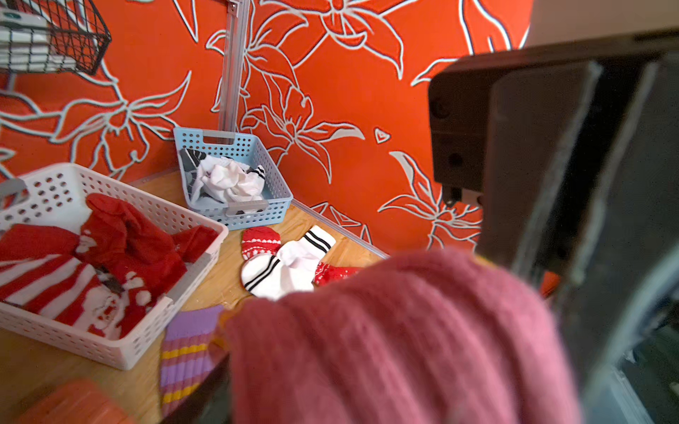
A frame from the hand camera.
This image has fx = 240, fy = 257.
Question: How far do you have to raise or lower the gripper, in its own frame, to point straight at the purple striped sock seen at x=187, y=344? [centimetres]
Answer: Move the gripper 23.2 centimetres down.

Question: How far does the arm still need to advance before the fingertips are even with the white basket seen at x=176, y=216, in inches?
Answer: 12.2 inches more.

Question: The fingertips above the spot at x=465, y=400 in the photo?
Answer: Yes.

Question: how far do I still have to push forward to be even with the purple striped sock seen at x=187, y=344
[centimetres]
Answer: It's 15.6 centimetres.

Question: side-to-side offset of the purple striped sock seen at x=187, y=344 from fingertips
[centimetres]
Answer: About 22.2 centimetres to the left, I think.

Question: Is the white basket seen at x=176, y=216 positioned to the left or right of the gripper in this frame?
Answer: Looks like left.

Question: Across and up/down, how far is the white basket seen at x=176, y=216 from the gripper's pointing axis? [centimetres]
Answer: Go 29.9 centimetres to the left and 12.2 centimetres down.

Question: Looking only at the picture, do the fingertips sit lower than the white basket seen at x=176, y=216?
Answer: Yes.

